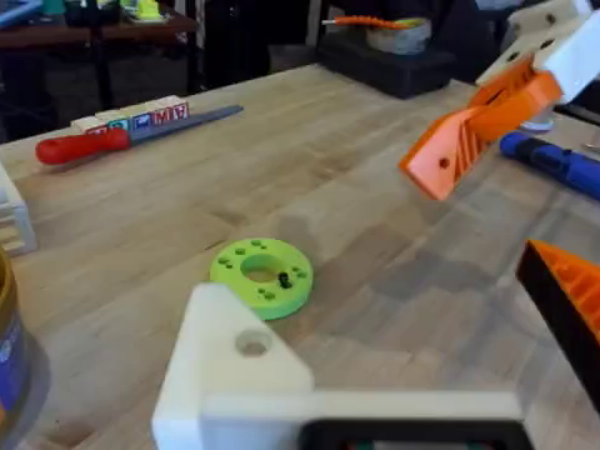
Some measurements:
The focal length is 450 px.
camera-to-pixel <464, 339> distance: 37.5cm
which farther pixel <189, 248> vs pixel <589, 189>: pixel <589, 189>
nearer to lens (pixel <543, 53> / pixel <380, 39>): pixel <543, 53>
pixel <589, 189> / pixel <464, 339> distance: 35.4cm
